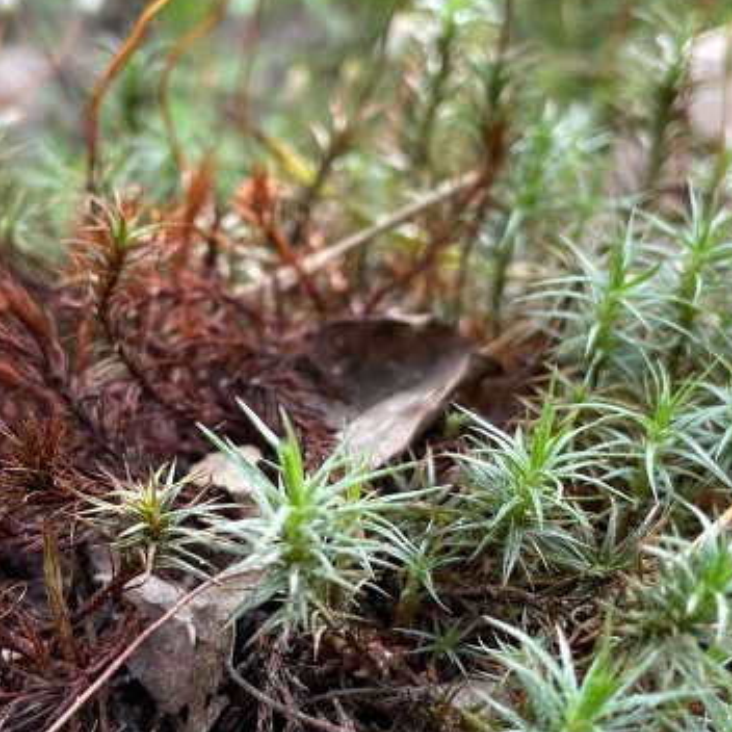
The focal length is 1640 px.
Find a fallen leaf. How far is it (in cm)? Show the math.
Location: (394, 379)
Edge pixels: (331, 391), (491, 360)
Size in pixels = √((491 − 331)² + (391 − 360)²) = 163 px
True size ≈ 1.6 cm
Depth = focal length × true size / size in pixels = 1640 × 1.6 / 163 = 16.1 cm
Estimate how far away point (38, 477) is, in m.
0.131
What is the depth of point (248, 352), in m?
0.154
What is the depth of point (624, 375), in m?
0.147
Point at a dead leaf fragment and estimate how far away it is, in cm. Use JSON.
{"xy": [186, 662], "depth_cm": 13.3}
